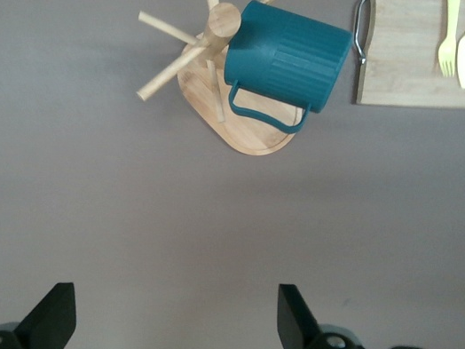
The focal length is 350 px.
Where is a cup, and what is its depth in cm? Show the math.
Location: (287, 57)
Endpoints: (229, 49), (332, 87)
Size in the image = √((332 - 229)² + (87 - 49)²) = 110 px
Physical size ≈ 9.4 cm
Distance = focal length · physical size / size in the image = 350 · 9.4 / 110 = 29.9 cm
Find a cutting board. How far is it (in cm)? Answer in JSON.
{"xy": [401, 75], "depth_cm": 52.8}
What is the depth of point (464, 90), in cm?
53.6
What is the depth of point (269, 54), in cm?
29.0
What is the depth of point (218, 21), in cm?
24.8
